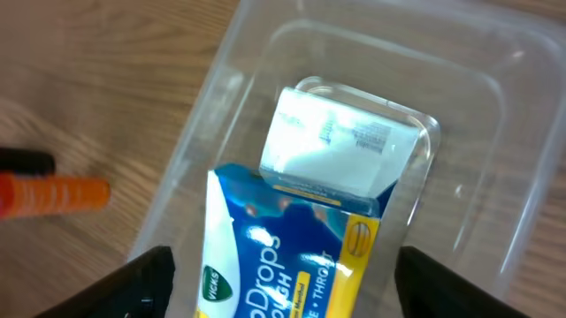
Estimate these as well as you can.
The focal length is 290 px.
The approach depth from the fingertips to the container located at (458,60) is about 14 cm.
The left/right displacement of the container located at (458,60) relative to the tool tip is 12 cm right.
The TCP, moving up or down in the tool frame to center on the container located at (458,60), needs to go 5 cm up.
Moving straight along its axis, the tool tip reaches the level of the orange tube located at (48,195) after 9 cm.
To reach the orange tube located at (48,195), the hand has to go left.
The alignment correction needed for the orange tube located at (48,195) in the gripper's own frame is 16 cm left and 3 cm down.
